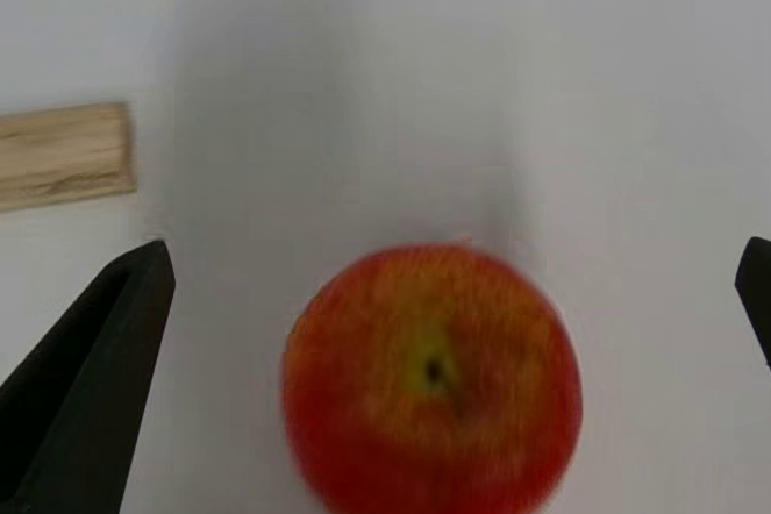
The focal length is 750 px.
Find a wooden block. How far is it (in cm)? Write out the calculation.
Position in the image: (37, 156)
Edge pixels: (30, 112), (42, 206)
Size in the image = √((42 - 30)² + (206 - 112)²) = 95 px
Real size ≈ 3.4 cm
Depth = focal length × real size / size in the image = 750 × 3.4 / 95 = 26.8 cm
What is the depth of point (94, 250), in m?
0.262
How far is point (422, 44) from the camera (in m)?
0.298
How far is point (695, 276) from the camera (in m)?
0.266
